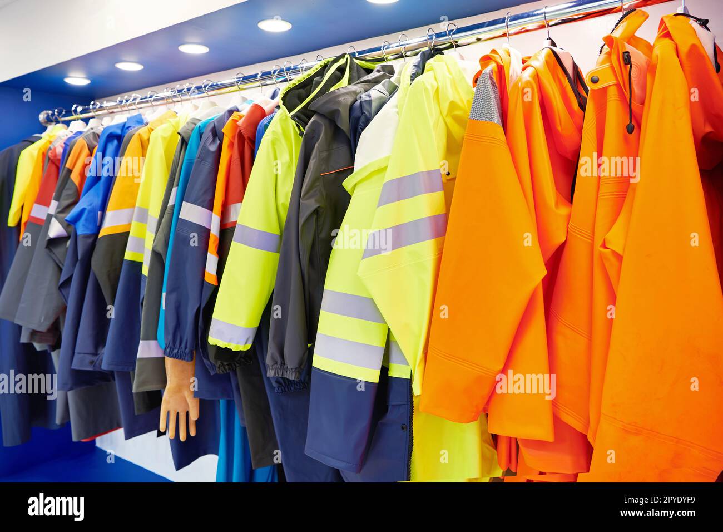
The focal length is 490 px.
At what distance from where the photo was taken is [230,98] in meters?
2.53

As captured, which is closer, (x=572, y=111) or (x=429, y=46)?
(x=572, y=111)

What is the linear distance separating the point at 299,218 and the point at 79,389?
4.52 feet

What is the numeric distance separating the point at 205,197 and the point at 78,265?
693 millimetres

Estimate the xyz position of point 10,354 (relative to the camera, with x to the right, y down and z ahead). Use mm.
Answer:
(-1675, 421, 2330)

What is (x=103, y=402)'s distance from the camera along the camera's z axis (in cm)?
209

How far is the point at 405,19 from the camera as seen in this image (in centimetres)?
171

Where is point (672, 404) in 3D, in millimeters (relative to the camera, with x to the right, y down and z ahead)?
(579, 257, 909)

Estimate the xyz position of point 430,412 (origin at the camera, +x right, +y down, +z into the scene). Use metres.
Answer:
(0.15, 0.33, 1.10)

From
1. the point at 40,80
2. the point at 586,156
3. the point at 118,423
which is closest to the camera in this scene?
the point at 586,156

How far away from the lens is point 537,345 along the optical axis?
3.53 ft

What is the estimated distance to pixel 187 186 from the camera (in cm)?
156

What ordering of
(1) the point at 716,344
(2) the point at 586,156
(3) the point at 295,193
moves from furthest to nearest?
1. (3) the point at 295,193
2. (2) the point at 586,156
3. (1) the point at 716,344

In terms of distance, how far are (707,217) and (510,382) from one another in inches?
19.8

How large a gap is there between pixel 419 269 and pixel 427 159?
0.26 meters

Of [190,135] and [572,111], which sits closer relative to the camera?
[572,111]

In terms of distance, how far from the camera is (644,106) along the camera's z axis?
39.5 inches

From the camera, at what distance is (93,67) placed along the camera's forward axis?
231 centimetres

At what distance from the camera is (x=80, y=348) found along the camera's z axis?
5.92 feet

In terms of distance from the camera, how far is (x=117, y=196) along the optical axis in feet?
5.87

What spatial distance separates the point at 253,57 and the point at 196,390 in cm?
146

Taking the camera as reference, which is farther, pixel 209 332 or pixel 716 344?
pixel 209 332

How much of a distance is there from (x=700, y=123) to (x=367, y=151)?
71cm
